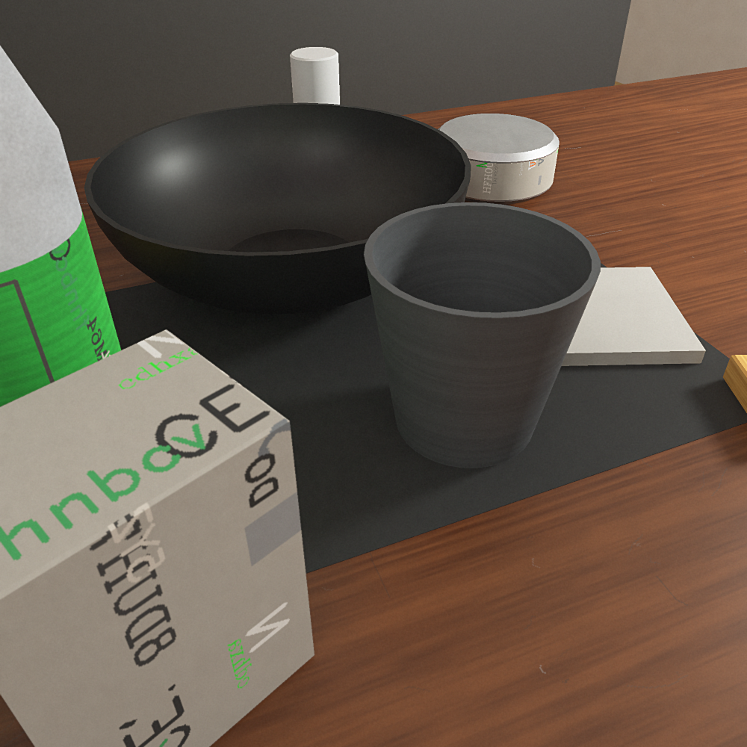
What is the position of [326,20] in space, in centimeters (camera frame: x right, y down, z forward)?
(-5.2, -38.5, 77.4)

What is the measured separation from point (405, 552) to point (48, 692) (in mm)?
134

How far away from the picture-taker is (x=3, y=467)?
0.485 ft

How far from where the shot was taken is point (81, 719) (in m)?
0.154

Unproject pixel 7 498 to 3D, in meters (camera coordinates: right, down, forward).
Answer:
(-0.073, 0.025, 0.141)

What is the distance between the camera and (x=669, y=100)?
2.111 feet

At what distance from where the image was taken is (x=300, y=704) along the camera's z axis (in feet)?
0.688

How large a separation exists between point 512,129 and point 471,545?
0.332m

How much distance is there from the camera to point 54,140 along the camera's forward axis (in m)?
0.187

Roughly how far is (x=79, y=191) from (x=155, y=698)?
16.27 inches

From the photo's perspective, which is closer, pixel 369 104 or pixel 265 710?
pixel 265 710

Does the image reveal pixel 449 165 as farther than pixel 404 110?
No

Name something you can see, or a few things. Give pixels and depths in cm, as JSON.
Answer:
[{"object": "cup", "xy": [468, 358], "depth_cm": 23.9}]

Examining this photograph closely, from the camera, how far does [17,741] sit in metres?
0.202

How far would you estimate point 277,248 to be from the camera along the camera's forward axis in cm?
42.0

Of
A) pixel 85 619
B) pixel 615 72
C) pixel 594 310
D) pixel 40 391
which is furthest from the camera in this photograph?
pixel 615 72

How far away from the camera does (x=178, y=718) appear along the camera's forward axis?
182mm

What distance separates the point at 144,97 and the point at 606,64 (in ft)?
1.943
